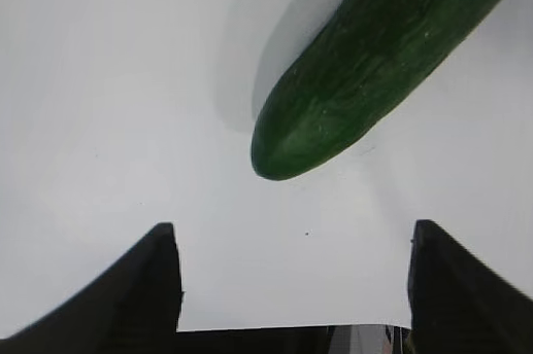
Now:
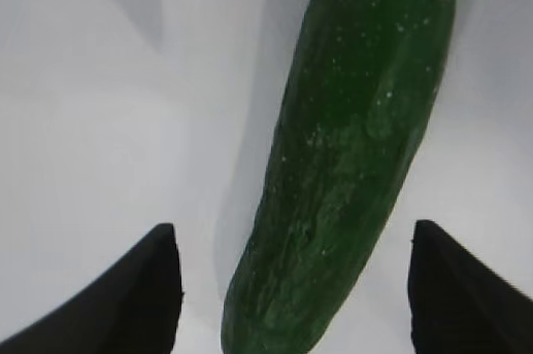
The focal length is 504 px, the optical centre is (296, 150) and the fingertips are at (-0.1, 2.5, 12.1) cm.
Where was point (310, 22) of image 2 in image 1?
out of view
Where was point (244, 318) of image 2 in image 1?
[311, 93]
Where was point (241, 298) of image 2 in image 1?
[309, 76]
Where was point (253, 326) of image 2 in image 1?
[316, 103]
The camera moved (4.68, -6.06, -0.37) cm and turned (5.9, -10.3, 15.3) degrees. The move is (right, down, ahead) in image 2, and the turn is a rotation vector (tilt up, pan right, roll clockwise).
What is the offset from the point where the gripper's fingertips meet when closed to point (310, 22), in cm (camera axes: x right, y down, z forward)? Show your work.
In image 1: out of view, so can't triangulate
Depth by eye ≈ 13.4 cm
Right of the camera = (x − centre x) × depth ÷ focal length = (310 − 296) × 13.4 ÷ 504 = 0.4 cm
Down from the camera = (y − centre y) × depth ÷ focal length = (22 − 150) × 13.4 ÷ 504 = -3.4 cm
Offset = (right, down, depth) − fingertips = (0.4, -3.4, 13.4) − (-0.1, 2.5, 12.1) = (0.5, -5.9, 1.3) cm
Between the fingers? no
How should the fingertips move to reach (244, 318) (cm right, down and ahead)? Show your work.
In image 1: (311, 93)
Lens distortion: small
With the camera's turn undone = (311, 93) rotated by (-5.9, 10.3, -15.3) degrees = (393, 130)
Shift in y = 130 − 318 = -188 px
Pixels from centre = 130 − 150 = -20 px
Depth = (focal length × move down − pixels from centre × move ahead) ÷ shift = (504 × (-6.06) − (-20) × (-0.37)) ÷ (-188) = (-3054.24 − 7.4) ÷ (-188) = -3061.64 ÷ (-188) = 16.3 cm
Right of the camera = (x − centre x) × depth ÷ focal length = (244 − 296) × 16.3 ÷ 504 = -1.7 cm
Down from the camera = (y − centre y) × depth ÷ focal length = (318 − 150) × 16.3 ÷ 504 = 5.4 cm
Offset = (right, down, depth) − fingertips = (-1.7, 5.4, 16.3) − (-0.1, 2.5, 12.1) = (-1.6, 2.9, 4.2) cm
Between the fingers? no
